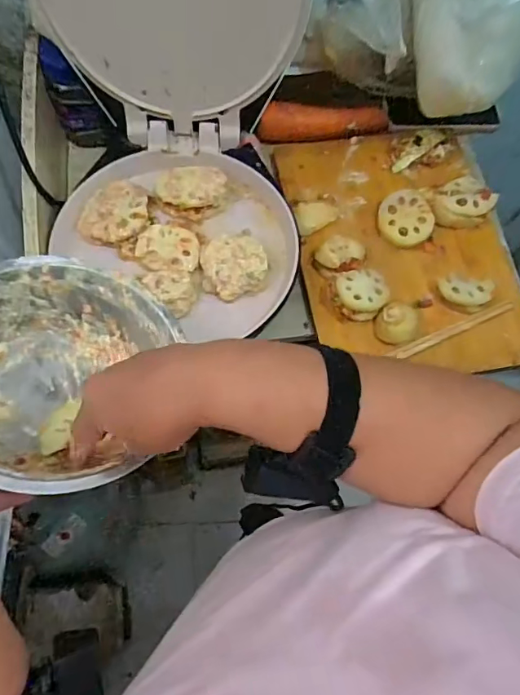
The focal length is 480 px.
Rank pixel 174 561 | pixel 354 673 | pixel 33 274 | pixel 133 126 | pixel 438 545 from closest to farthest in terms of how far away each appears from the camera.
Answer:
pixel 354 673 → pixel 438 545 → pixel 33 274 → pixel 133 126 → pixel 174 561

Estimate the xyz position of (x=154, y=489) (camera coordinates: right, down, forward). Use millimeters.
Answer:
(-211, 284, 951)

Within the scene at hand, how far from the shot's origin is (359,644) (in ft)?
0.786

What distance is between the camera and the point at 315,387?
0.985ft

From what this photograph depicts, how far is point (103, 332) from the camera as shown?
47.9 cm

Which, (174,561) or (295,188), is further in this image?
(174,561)

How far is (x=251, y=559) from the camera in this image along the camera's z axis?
40.2 centimetres

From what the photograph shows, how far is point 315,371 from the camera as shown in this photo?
30.4 cm

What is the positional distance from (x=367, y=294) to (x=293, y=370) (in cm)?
26.6

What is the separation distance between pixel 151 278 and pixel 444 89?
375 mm

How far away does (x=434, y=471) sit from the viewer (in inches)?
12.29

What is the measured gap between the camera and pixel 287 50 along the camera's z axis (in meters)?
0.519

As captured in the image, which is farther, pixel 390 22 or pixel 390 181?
pixel 390 181

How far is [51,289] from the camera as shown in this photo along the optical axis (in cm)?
44.7

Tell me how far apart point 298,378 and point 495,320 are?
35.5 cm

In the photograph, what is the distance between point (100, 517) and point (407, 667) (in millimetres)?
806

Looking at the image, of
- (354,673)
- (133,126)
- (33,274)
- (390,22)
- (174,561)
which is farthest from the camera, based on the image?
(174,561)

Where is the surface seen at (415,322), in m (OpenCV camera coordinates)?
(0.176, -0.028, 0.540)

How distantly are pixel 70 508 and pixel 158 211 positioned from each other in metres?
0.589

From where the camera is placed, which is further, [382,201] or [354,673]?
[382,201]

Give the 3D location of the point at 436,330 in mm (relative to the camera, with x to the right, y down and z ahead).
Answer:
(202, -19, 544)

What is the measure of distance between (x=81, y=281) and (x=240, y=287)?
6.59 inches

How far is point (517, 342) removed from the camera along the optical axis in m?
0.549
